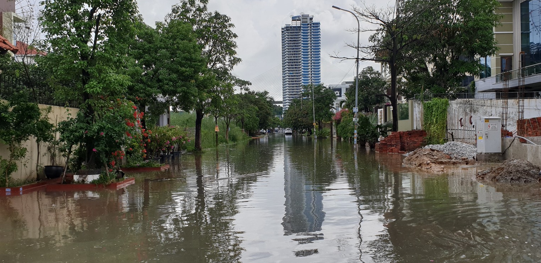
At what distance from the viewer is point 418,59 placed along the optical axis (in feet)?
119

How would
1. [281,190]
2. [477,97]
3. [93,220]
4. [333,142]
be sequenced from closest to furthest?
[93,220] → [281,190] → [477,97] → [333,142]

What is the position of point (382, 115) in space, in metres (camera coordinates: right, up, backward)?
(11.27, 1.60, -45.54)

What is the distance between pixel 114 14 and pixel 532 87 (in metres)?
34.6

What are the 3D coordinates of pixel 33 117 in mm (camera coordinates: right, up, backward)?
(-6542, 393, -12640)

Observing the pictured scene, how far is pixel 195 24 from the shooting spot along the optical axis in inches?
1206

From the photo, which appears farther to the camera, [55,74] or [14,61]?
[14,61]

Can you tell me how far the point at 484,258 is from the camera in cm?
574

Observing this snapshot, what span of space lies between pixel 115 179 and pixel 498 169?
11685mm

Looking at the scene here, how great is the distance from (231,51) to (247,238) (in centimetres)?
2591

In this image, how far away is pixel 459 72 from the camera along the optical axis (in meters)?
36.7

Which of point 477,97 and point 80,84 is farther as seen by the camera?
point 477,97

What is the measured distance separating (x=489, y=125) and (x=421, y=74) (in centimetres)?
2069

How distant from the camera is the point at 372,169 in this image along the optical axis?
58.6 ft

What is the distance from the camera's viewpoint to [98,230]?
7.67 metres

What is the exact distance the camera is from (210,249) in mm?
6439

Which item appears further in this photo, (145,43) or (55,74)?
(145,43)

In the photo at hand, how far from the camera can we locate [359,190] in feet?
40.1

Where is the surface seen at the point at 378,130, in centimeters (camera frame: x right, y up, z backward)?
(821, 8, -3450)

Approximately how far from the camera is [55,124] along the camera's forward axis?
15.4m

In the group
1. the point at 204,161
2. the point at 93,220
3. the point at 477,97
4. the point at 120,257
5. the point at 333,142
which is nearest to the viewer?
the point at 120,257

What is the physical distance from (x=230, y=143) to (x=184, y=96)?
29603 mm

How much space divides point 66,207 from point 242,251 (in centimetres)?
559
